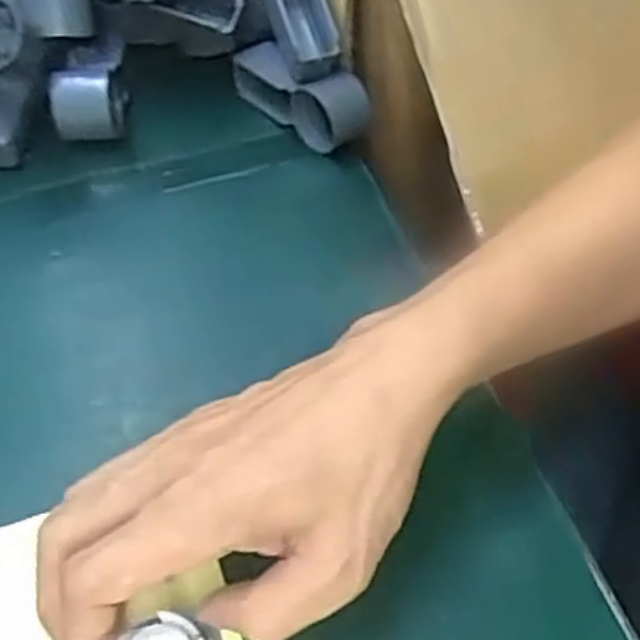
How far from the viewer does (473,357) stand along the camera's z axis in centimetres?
31.8

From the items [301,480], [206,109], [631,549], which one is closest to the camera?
[301,480]

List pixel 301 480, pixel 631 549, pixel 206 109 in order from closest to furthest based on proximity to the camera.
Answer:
pixel 301 480
pixel 631 549
pixel 206 109

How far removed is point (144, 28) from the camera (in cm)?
56.4

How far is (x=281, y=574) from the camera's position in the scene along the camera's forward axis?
305mm

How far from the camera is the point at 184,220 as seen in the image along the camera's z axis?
0.491 meters

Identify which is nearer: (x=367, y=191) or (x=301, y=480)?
(x=301, y=480)

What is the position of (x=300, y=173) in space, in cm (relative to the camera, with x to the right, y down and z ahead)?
(-1.1, -8.4, 50.3)

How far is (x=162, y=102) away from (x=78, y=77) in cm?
5.9

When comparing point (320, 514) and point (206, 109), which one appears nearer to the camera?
point (320, 514)

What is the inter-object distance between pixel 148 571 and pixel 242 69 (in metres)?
0.337

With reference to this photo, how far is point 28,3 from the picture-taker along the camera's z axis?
0.504 metres

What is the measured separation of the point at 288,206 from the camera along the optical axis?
492 mm

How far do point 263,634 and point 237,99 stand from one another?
0.343 metres

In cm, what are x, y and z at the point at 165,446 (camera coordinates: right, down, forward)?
(-5.4, 4.5, 31.8)

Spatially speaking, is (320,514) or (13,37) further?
(13,37)

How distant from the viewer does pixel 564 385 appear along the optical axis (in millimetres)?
493

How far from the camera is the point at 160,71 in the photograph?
0.573 meters

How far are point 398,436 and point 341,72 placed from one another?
0.267 meters

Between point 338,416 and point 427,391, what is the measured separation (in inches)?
1.32

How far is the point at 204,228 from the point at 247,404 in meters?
0.188

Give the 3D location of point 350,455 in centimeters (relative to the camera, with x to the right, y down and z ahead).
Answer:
(1.1, 4.6, 29.8)

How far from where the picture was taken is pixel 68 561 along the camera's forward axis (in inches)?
12.01
